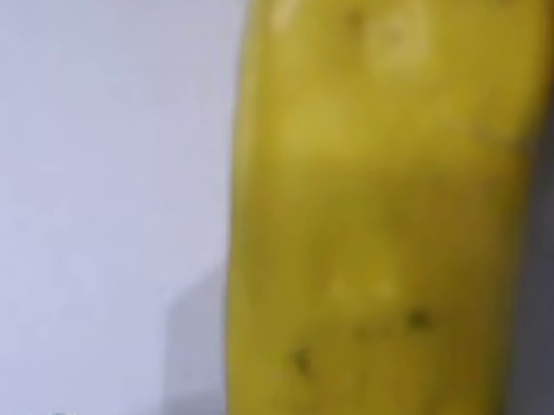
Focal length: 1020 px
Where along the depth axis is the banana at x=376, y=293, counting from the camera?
Close to 96mm.

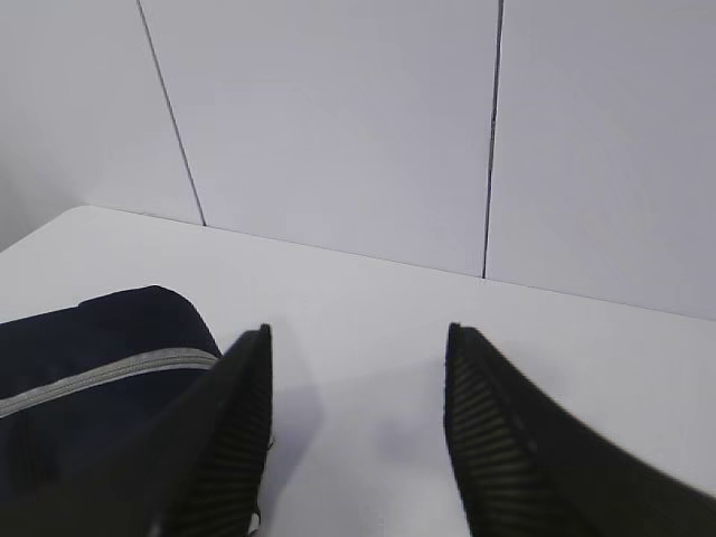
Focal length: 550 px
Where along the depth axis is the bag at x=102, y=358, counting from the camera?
Close to 302mm.

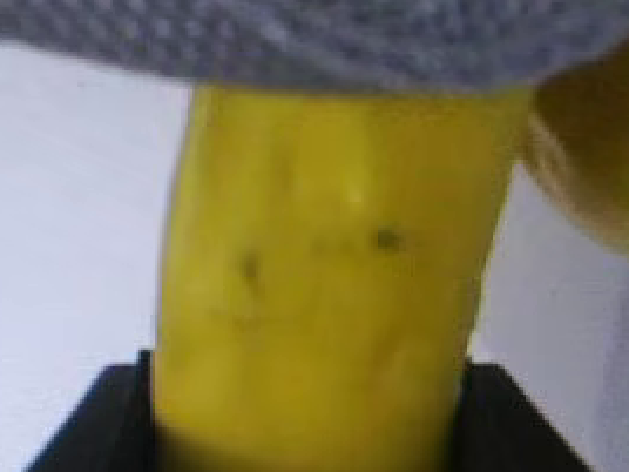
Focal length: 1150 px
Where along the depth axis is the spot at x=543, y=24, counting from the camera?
Close to 84mm.

